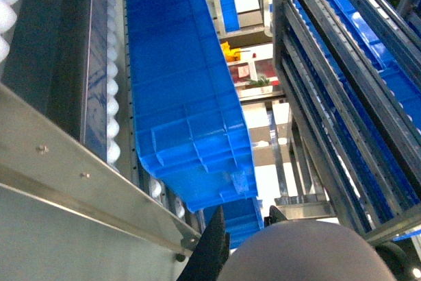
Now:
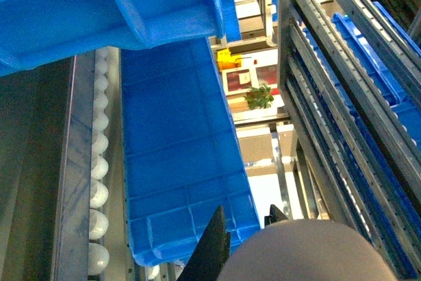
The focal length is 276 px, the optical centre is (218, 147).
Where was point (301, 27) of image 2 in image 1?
[294, 4]
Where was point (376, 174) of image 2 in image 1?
[362, 132]
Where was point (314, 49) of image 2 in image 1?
[306, 24]
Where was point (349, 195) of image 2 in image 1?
[340, 162]
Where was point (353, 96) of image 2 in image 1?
[341, 62]
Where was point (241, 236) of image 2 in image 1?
[232, 137]
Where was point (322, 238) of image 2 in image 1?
on the gripper
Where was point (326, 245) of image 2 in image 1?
on the gripper
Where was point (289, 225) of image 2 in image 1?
on the gripper
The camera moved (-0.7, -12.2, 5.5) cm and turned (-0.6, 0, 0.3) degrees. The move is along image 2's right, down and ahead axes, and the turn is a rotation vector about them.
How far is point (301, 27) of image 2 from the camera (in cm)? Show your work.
Same point in image 1: (294, 4)
Lens distortion: small
Corrected for the turn = (294, 4) rotated by (0.6, 0, -0.3) degrees = (294, 0)
Parallax in y = 0 - 27 = -27 px
Pixels from centre = 0 - 147 = -147 px
Depth = (focal length · move down - pixels from centre · move ahead) / parallax = (276 · (-12.2) - (-147) · 5.5) / (-27) = (-3367.2 - (-808.5)) / (-27) = -2558.7 / (-27) = 94.8 cm
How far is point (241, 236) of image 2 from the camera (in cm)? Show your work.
Same point in image 1: (232, 137)
Lens distortion: small
Corrected for the turn = (232, 137) rotated by (0.6, 0, -0.3) degrees = (232, 134)
Parallax in y = 134 - 236 = -102 px
Pixels from centre = 134 - 147 = -13 px
Depth = (focal length · move down - pixels from centre · move ahead) / parallax = (276 · (-12.2) - (-13) · 5.5) / (-102) = (-3367.2 - (-71.5)) / (-102) = -3295.7 / (-102) = 32.3 cm
